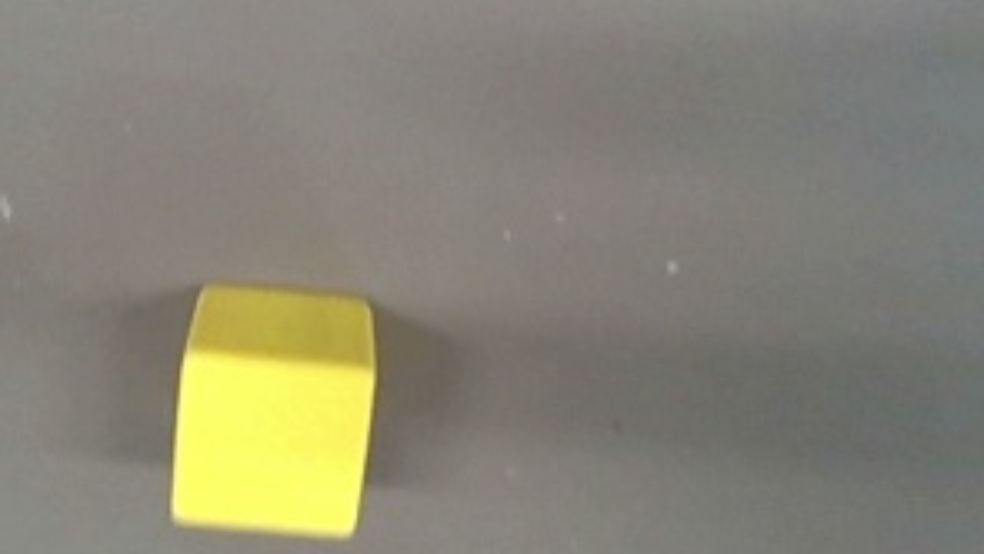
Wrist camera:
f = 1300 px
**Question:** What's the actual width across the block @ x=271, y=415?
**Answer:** 5.0 centimetres

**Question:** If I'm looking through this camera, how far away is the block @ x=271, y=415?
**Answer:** 33.3 centimetres

